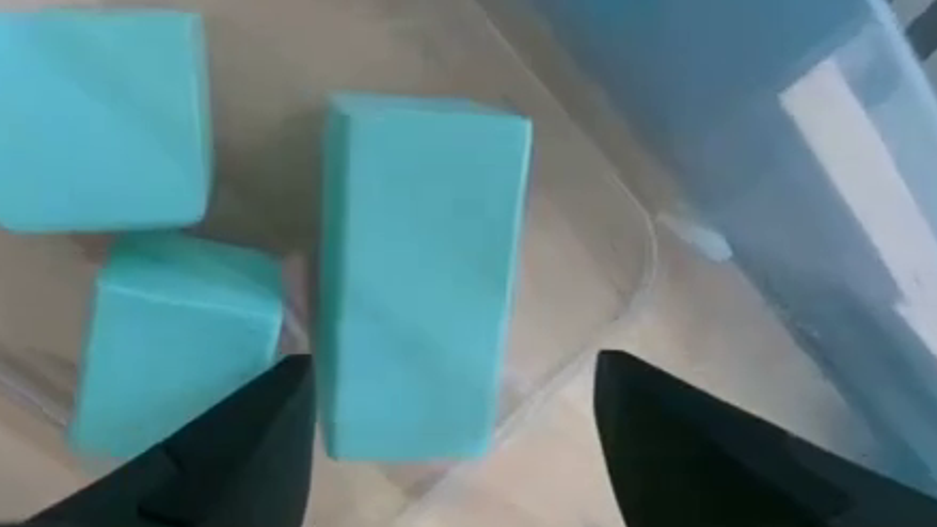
If I tell you to grab whichever is farther right in the image, which do you take, the blue block at <423, 156> or the light teal block at <186, 314>?
A) the blue block
B) the light teal block
A) the blue block

If this photo were printed on clear film and viewed from the front, would the light teal block at <186, 314> be on the right or left of the blue block at <423, 156>?
A) left
B) right
A) left

